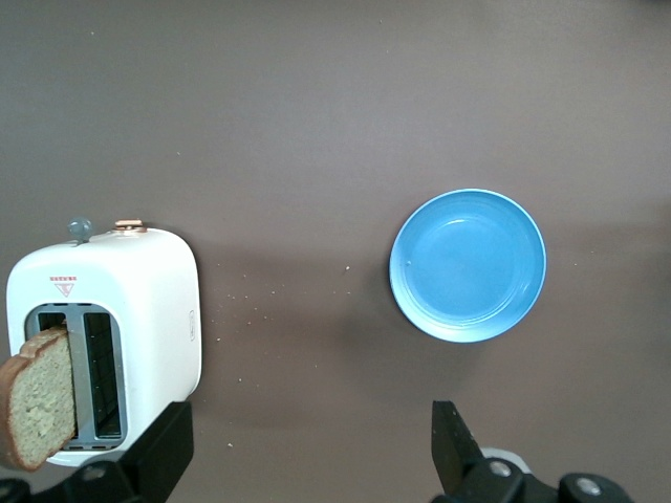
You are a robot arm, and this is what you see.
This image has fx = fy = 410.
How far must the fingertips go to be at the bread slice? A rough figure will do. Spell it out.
three hundred fifteen millimetres
